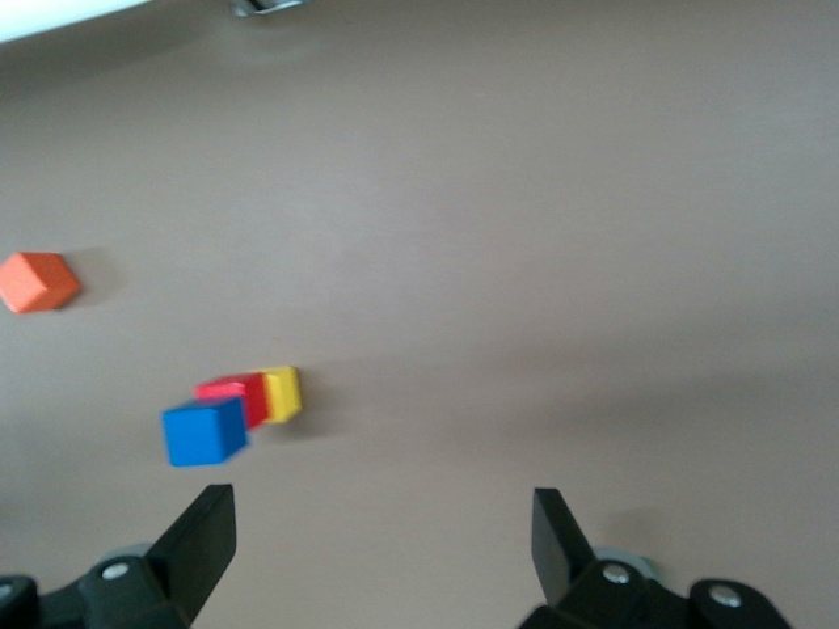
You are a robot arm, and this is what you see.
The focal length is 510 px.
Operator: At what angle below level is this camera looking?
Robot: approximately 80 degrees
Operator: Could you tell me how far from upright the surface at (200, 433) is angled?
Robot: approximately 89 degrees
